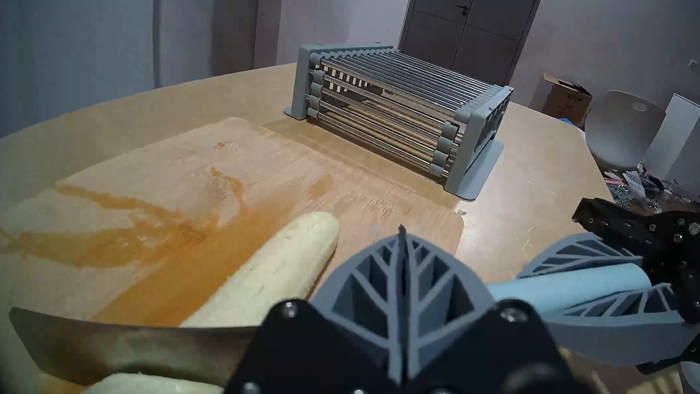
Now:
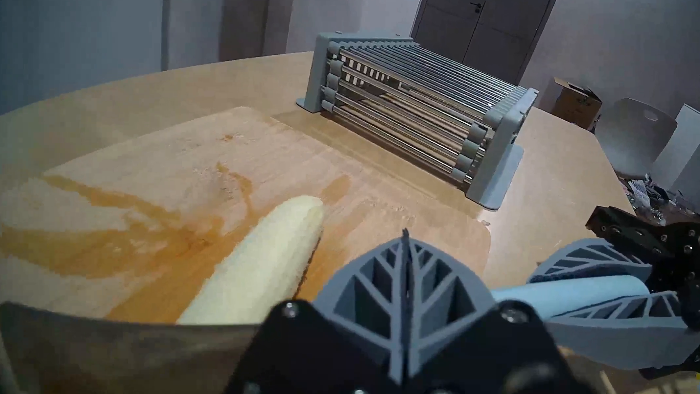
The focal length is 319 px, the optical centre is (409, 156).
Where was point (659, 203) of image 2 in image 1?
[655, 193]
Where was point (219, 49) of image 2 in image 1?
[211, 64]
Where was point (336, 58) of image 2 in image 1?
[318, 68]
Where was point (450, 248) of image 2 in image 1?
[424, 233]
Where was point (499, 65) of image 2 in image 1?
[487, 66]
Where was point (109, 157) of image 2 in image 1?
[115, 167]
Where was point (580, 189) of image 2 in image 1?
[561, 181]
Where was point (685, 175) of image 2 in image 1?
[678, 164]
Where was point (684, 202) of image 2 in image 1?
[680, 191]
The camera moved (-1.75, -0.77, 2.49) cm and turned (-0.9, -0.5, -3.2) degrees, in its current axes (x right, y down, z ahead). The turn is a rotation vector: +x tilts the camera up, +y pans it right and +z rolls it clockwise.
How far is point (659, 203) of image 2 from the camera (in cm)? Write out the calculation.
In image 1: (655, 193)
Lens distortion: too large to triangulate
Depth ≈ 259.7 cm
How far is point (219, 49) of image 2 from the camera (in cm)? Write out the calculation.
In image 1: (211, 64)
Lens distortion: too large to triangulate
Depth ≈ 165.4 cm
